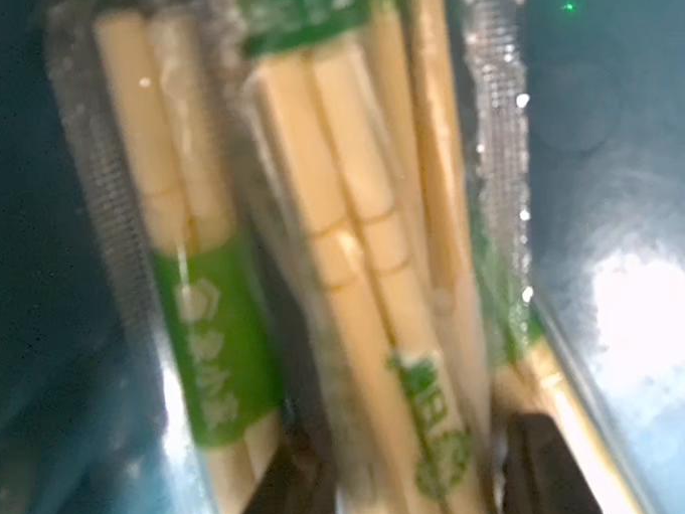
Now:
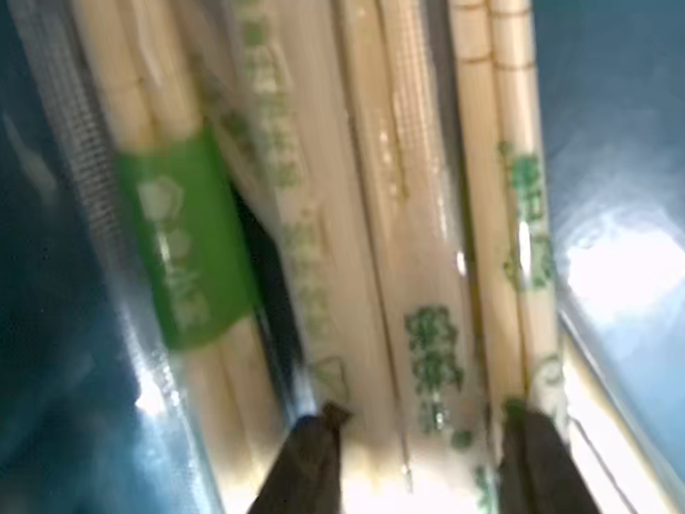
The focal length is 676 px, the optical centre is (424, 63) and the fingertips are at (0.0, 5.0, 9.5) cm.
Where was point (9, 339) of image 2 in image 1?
[52, 402]
